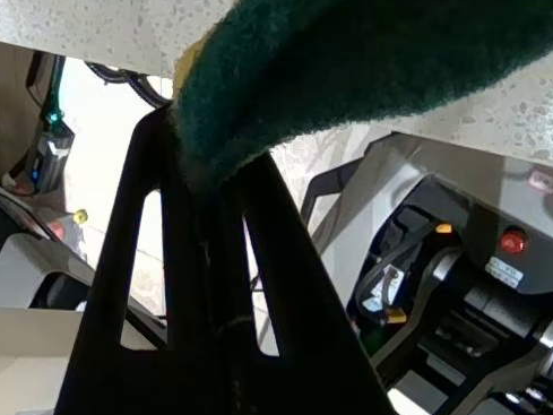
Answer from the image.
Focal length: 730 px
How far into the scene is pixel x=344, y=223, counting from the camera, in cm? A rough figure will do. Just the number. 109
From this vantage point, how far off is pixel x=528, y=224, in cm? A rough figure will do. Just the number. 92
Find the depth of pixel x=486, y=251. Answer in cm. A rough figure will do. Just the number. 98
